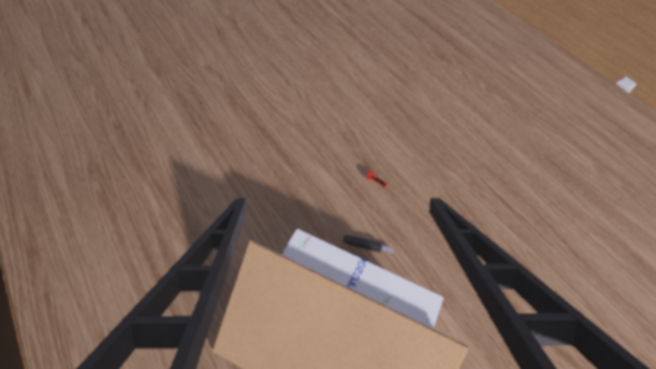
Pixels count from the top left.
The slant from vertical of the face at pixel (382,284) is 90 deg.
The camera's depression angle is 56 deg.
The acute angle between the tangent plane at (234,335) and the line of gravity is 42 deg.
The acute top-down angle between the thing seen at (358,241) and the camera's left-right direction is 13 deg.
